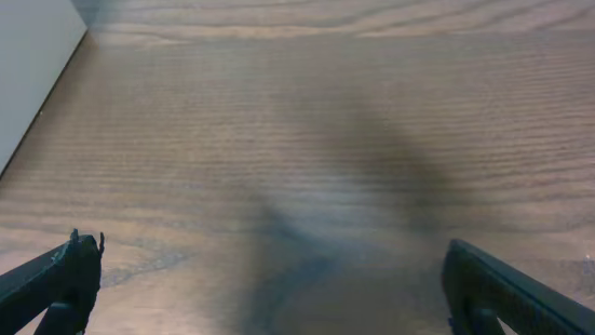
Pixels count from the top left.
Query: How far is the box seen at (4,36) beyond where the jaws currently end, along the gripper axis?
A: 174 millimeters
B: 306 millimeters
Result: A
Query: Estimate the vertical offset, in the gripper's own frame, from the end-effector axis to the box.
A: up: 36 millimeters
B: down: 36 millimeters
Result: A
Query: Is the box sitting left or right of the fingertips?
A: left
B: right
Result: A
